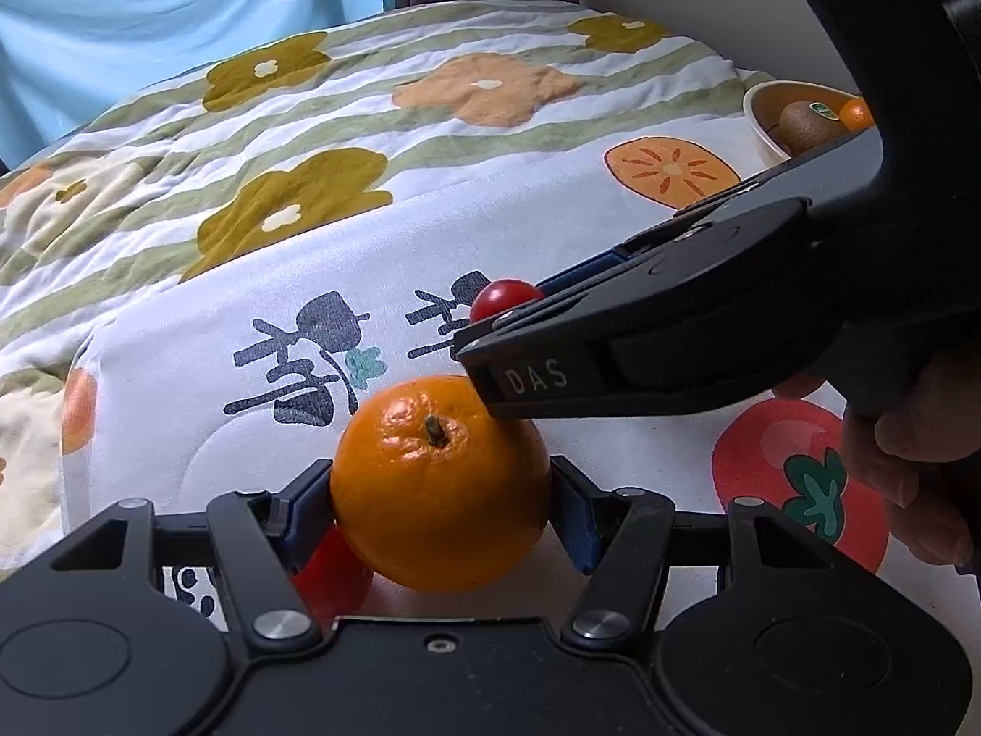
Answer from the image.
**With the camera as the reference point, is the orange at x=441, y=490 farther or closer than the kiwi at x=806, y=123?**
closer

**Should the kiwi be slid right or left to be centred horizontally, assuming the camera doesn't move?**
left

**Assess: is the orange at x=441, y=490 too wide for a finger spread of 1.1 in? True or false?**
True.

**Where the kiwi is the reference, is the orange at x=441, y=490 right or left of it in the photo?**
left

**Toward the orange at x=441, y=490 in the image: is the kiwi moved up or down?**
down

